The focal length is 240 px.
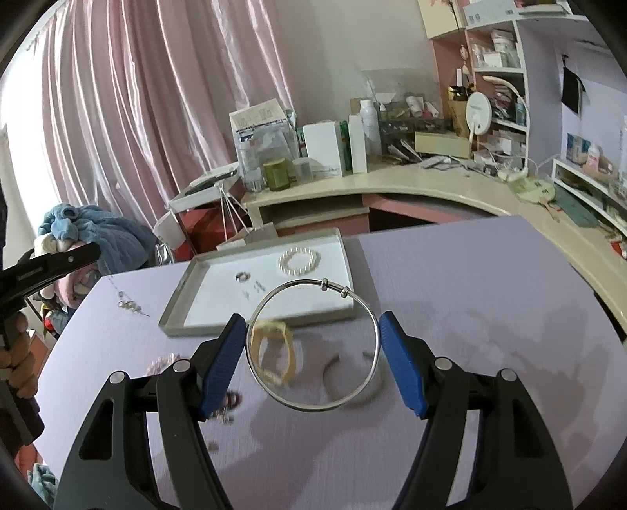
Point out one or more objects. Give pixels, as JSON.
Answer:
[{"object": "thin chain necklace", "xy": [129, 304]}, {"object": "silver hoop bangle", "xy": [313, 345]}]

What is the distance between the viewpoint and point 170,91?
30.76 inches

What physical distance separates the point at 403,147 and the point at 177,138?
98.9 cm

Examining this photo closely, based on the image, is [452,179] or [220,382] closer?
[220,382]

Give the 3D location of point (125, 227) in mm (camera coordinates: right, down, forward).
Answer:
(-999, -148, 996)

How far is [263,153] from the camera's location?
738mm

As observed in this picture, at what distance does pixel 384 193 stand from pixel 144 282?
0.714 metres

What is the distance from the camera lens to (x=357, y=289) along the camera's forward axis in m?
0.339

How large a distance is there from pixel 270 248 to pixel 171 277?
0.773 feet

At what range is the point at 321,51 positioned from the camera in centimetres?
76.7

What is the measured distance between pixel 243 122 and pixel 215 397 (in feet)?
2.935

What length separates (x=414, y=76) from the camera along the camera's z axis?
79.6 centimetres

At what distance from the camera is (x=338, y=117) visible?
37.77 inches

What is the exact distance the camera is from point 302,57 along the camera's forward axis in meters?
0.778

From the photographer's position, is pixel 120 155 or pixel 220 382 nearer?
pixel 220 382

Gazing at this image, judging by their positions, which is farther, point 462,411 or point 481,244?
point 481,244

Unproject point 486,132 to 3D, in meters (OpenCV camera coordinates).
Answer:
(0.621, -0.440, 0.619)

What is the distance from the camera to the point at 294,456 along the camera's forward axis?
0.170 metres
